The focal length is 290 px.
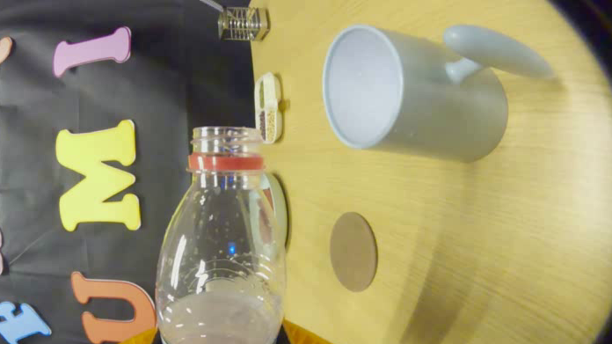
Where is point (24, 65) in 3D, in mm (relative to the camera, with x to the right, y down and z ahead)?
(-888, -503, 568)

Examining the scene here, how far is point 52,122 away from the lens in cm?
64.2

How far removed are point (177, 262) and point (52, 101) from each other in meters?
0.970

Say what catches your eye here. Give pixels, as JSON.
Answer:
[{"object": "light wooden table", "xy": [488, 258]}, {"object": "long handle", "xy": [495, 48]}, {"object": "round brown coaster", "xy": [353, 251]}]

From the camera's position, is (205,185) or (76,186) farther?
(76,186)

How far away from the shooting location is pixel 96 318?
0.681 meters

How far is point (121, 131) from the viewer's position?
737 mm

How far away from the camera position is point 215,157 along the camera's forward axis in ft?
0.331

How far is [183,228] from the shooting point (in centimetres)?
9.7

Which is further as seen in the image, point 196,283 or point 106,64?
point 106,64

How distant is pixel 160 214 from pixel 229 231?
31.70 inches

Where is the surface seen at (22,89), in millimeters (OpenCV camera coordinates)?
(-889, -393, 579)

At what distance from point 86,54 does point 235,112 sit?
55.3 cm

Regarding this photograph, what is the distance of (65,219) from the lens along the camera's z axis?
66.3 centimetres

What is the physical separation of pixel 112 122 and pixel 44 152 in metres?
0.264

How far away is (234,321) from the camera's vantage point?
0.090 m

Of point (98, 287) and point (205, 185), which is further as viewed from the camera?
point (98, 287)

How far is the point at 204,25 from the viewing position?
812 mm
